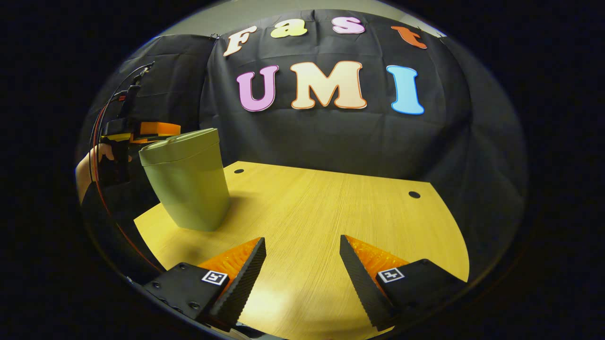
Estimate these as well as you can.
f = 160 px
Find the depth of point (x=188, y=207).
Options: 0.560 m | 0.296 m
0.296 m
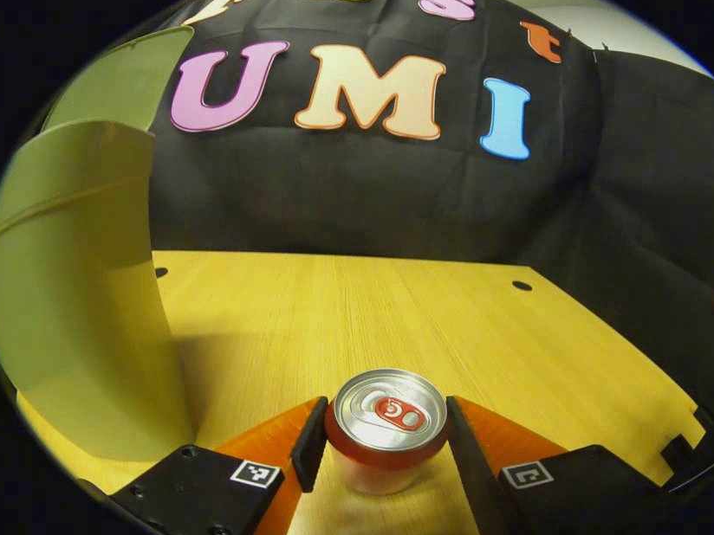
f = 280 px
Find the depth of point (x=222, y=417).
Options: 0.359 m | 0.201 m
0.201 m
